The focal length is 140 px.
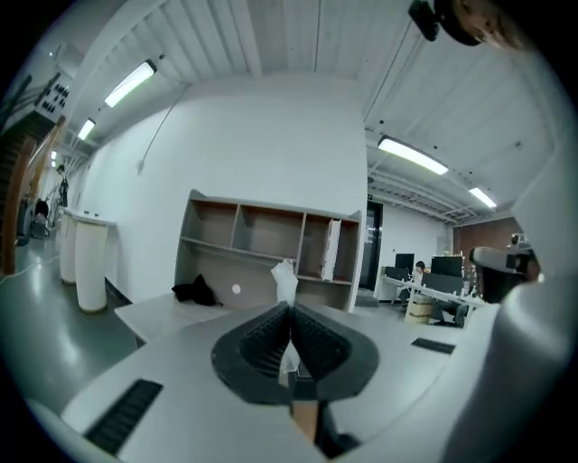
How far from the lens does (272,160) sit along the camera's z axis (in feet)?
2.49

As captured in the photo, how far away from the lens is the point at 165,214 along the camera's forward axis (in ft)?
2.50

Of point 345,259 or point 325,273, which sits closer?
point 325,273

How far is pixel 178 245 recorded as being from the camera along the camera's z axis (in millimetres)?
588

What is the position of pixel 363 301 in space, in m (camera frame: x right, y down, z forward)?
(1.781, 1.609, 2.763)

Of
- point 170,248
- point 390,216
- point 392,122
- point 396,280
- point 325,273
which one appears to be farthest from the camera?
point 390,216

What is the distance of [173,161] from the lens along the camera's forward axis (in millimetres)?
810

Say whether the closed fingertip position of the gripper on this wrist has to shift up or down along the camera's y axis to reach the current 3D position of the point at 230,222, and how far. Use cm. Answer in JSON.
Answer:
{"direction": "up", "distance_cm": 11.5}

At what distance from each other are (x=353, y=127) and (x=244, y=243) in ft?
3.51

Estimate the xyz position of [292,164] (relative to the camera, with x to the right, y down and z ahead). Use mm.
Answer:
(27, -407, 751)

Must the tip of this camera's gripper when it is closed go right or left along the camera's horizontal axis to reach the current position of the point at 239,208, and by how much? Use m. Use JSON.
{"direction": "left", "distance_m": 0.228}

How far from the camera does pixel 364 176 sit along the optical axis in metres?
0.72

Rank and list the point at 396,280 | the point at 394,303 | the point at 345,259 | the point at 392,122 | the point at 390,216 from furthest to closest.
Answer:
the point at 390,216, the point at 394,303, the point at 396,280, the point at 392,122, the point at 345,259

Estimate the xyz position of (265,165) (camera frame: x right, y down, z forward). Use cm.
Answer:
(-12.9, -40.0, 75.7)

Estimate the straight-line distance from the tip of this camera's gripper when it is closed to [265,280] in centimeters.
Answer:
61.3

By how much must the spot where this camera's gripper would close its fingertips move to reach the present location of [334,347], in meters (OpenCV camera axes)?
(0.017, 0.008, -0.052)

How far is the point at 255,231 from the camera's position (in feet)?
2.32

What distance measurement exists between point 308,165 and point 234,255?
25.84 inches

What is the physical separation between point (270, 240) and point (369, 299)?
3.32 m

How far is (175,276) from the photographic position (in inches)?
22.55

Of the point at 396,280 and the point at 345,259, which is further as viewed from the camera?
the point at 396,280

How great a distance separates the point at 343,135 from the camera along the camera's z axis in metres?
0.76

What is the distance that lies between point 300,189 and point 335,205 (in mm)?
213

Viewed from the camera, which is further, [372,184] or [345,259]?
[372,184]

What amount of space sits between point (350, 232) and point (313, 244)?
194 mm

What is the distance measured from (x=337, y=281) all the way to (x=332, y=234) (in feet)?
0.66

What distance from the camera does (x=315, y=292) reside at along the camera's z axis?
0.66 m
